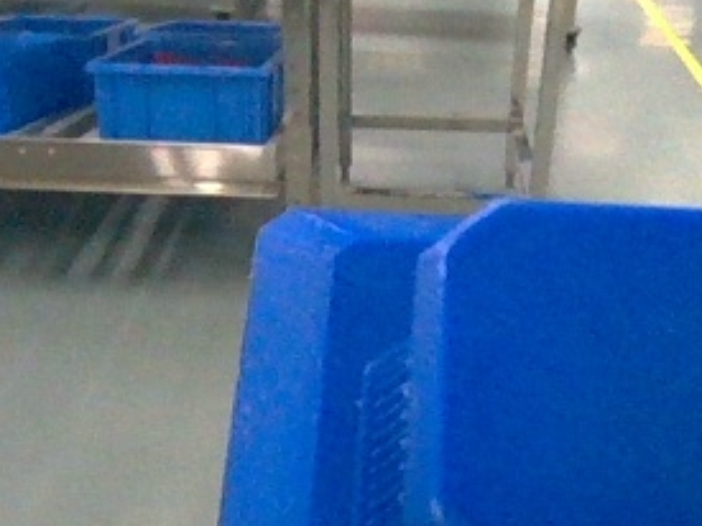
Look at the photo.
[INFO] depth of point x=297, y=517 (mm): 63
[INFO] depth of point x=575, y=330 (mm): 62
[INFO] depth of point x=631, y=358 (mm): 62
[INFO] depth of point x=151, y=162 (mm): 2113
